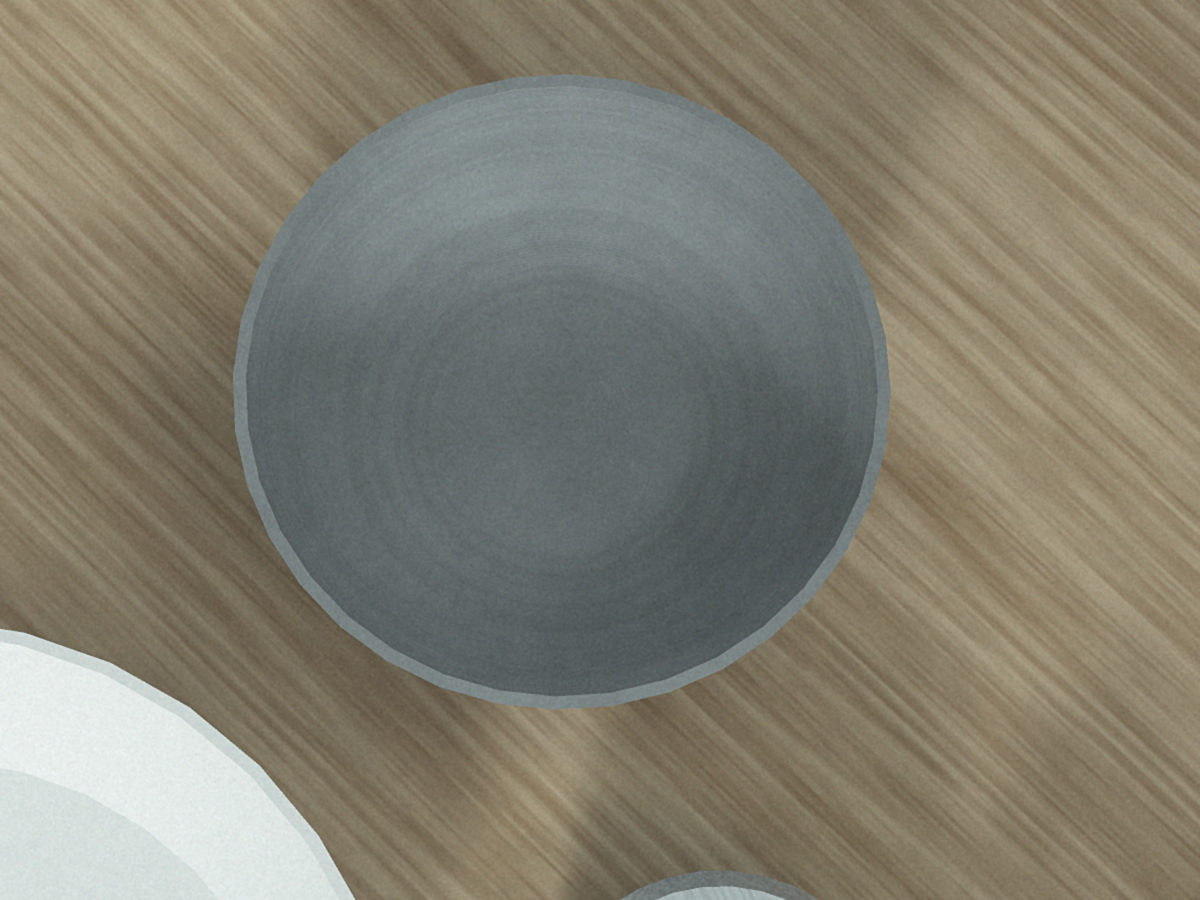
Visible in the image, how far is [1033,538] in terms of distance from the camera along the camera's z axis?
72.8 centimetres

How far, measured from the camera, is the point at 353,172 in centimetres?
70.3

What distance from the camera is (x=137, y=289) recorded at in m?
0.74

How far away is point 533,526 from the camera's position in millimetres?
723

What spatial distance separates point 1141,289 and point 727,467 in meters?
0.12

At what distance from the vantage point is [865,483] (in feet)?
2.25

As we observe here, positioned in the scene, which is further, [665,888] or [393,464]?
[393,464]

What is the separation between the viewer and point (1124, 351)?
0.74 meters

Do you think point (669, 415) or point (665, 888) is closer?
point (665, 888)

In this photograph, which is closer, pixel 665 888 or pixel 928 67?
pixel 665 888

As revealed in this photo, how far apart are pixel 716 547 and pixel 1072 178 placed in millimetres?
135

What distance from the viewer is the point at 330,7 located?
2.491ft

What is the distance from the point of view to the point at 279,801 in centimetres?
66.5

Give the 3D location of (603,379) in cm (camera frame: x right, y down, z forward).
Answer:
(0.1, -1.7, 73.2)

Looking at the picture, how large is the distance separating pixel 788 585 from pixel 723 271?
87 millimetres

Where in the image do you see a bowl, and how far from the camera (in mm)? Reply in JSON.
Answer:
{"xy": [561, 391], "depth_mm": 731}

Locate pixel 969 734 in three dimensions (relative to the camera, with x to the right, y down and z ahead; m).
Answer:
(0.090, 0.069, 0.716)

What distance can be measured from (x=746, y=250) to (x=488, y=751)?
0.14 metres
